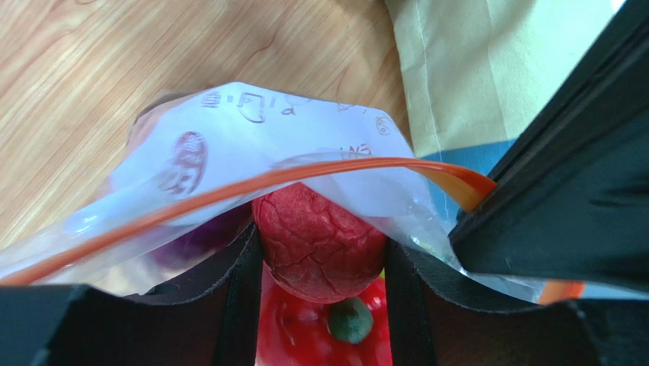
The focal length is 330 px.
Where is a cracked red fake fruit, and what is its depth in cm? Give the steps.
Position in the image: (323, 245)
Opposite edges: (253, 212), (370, 283)
Size in pixels = √((370 − 253)² + (283 − 212)²) = 137 px
True size ≈ 5.3 cm
Distance from the camera = focal length × true size ÷ size in pixels = 330 × 5.3 ÷ 137 = 12.8 cm
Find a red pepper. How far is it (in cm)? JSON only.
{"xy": [296, 343], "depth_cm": 14.6}
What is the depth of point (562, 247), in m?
0.066
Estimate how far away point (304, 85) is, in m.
0.276
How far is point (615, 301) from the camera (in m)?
0.033
